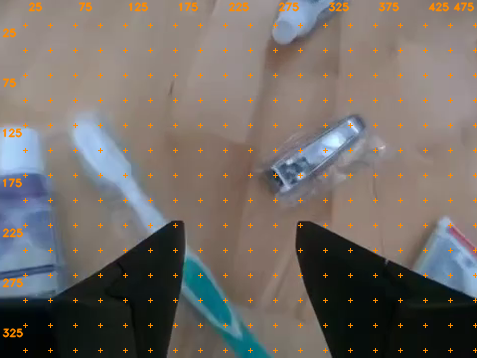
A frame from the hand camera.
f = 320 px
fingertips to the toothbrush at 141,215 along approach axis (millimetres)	19
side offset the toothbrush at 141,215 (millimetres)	left: 39
